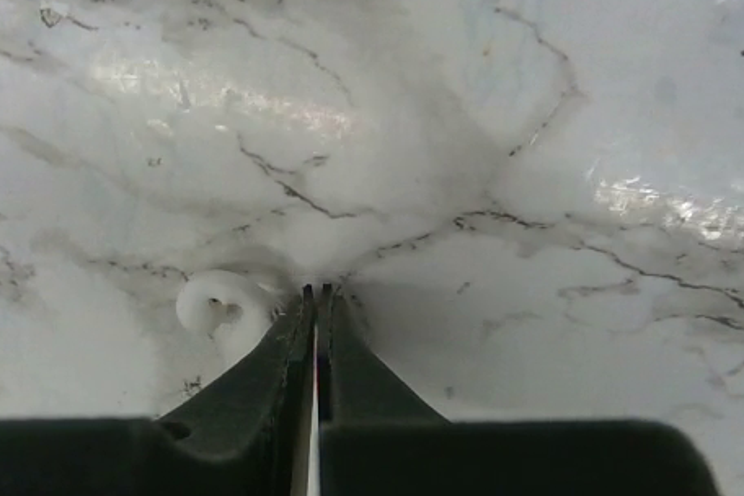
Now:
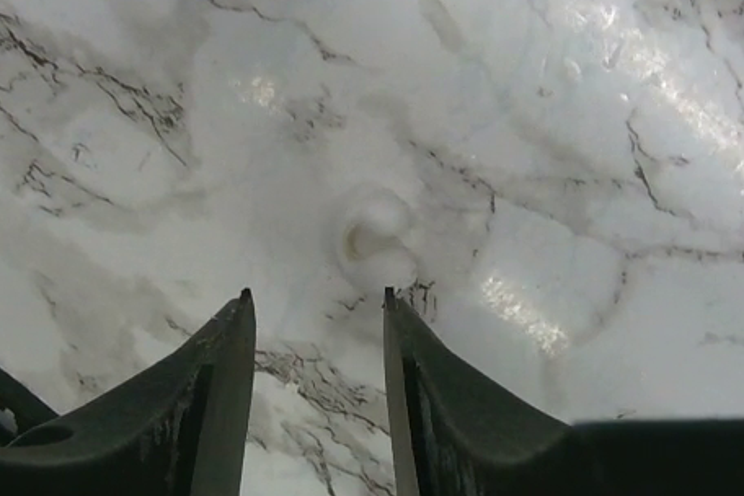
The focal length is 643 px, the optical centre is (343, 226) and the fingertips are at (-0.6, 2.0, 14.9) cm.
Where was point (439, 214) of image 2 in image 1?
[155, 315]
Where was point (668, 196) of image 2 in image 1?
[334, 201]
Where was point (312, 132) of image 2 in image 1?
[20, 289]
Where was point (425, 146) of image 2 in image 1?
[102, 259]
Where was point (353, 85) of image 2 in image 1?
[17, 235]
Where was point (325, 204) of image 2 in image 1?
[71, 343]
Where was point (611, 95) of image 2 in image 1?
[208, 132]
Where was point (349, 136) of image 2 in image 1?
[46, 279]
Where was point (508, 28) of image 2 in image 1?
[84, 122]
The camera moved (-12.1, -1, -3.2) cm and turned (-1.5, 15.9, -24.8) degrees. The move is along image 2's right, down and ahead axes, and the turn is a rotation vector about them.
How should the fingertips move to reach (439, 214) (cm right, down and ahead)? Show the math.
In image 1: (155, 315)
Lens distortion: small
Without the rotation = (155, 315) rotated by (1.5, -15.9, 24.8) degrees = (-76, 169)
Parallax in x = -76 - 439 = -515 px
Pixels from centre = -76 - 343 = -419 px
Depth = (focal length * move right - pixels from centre * move ahead) / parallax = (643 * (-12.1) - (-419) * (-3.2)) / (-515) = (-7780.3 - 1340.8) / (-515) = -9121.1 / (-515) = 17.7 cm
Right of the camera = (x - centre x) * depth / focal length = (439 - 343) * 17.7 / 643 = 2.6 cm
Down from the camera = (y - centre y) * depth / focal length = (214 - 226) * 17.7 / 643 = -0.3 cm
Offset = (right, down, depth) - fingertips = (2.6, -0.3, 17.7) - (-0.6, 2.0, 14.9) = (3.2, -2.3, 2.8) cm
Would the fingertips close on that exact spot? no
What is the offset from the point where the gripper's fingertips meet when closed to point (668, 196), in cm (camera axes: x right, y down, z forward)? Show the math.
In image 1: (334, 201)
Lens distortion: small
Without the rotation = (334, 201) rotated by (1.5, -15.9, 24.8) degrees = (172, 142)
Parallax in x = 172 - 668 = -496 px
Pixels from centre = 172 - 343 = -171 px
Depth = (focal length * move right - pixels from centre * move ahead) / parallax = (643 * (-12.1) - (-171) * (-3.2)) / (-496) = (-7780.3 - 547.2) / (-496) = -8327.5 / (-496) = 16.8 cm
Right of the camera = (x - centre x) * depth / focal length = (668 - 343) * 16.8 / 643 = 8.5 cm
Down from the camera = (y - centre y) * depth / focal length = (196 - 226) * 16.8 / 643 = -0.8 cm
Offset = (right, down, depth) - fingertips = (8.5, -0.8, 16.8) - (-0.6, 2.0, 14.9) = (9.1, -2.8, 1.9) cm
Would the fingertips close on that exact spot? no
